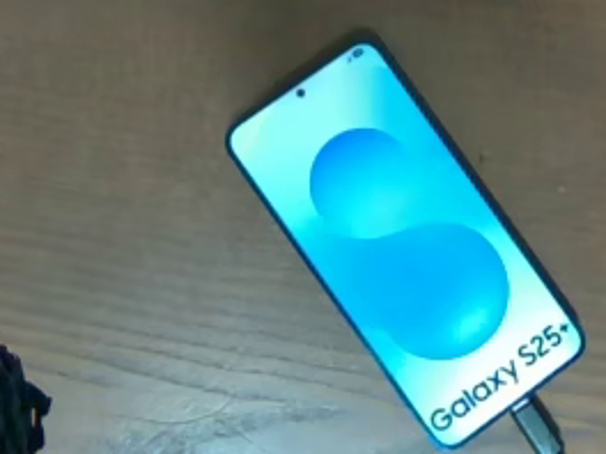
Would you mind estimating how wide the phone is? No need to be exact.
74 millimetres
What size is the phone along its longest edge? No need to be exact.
161 millimetres
